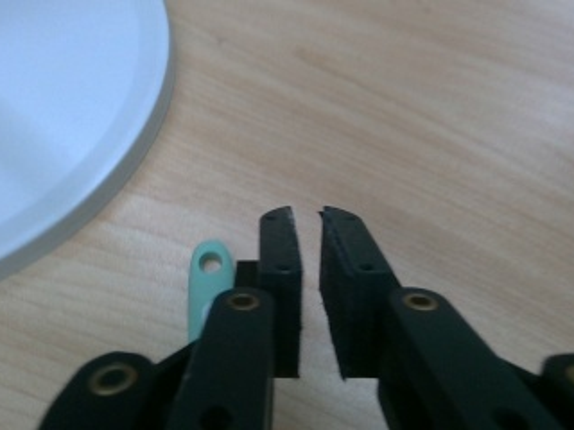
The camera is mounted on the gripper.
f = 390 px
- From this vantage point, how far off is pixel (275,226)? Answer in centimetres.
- ~9.1 centimetres
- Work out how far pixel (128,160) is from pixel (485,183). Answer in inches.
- ~5.6 inches
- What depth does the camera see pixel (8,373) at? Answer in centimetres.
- ~12.1 centimetres
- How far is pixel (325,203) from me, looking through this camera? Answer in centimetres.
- ~15.3 centimetres
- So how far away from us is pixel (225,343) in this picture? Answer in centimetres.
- ~6.0 centimetres
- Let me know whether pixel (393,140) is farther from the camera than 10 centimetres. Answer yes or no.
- yes
